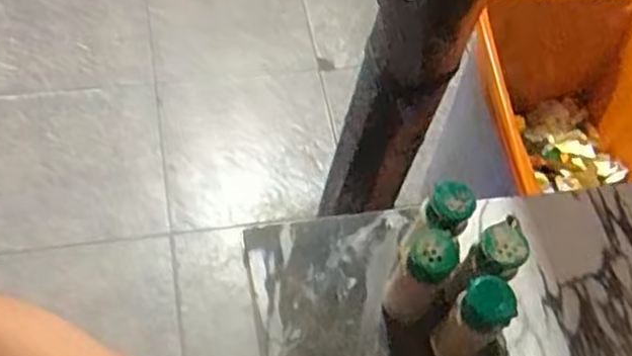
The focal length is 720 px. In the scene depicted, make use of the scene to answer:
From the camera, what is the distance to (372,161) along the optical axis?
48.81 inches

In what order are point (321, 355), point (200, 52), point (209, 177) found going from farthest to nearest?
point (200, 52) > point (209, 177) > point (321, 355)

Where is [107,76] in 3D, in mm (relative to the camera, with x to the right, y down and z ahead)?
(-515, -252, 1777)

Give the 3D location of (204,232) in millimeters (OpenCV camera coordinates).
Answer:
(-241, 117, 1550)

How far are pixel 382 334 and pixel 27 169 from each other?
126.2cm

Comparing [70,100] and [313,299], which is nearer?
[313,299]

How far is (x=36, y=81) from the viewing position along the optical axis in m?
1.714

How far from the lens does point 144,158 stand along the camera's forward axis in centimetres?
166.8

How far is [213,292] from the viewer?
1522 millimetres

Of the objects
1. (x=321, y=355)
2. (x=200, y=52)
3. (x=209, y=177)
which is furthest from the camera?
(x=200, y=52)

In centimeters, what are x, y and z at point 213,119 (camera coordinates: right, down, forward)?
(-24.6, -13.9, 172.1)

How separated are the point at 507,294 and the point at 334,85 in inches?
50.80

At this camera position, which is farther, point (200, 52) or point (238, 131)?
point (200, 52)

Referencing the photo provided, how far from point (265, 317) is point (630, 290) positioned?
32.3cm

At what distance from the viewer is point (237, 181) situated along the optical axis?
163.0 cm

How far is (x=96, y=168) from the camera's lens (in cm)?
163.4

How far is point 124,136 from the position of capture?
5.504 ft

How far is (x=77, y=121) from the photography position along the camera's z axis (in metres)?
1.673

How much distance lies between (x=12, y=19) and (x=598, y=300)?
1.672 metres

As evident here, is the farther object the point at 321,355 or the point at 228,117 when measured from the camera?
the point at 228,117

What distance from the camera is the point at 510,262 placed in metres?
0.526

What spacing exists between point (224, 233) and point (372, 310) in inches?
38.55

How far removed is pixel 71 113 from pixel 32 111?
8.8cm
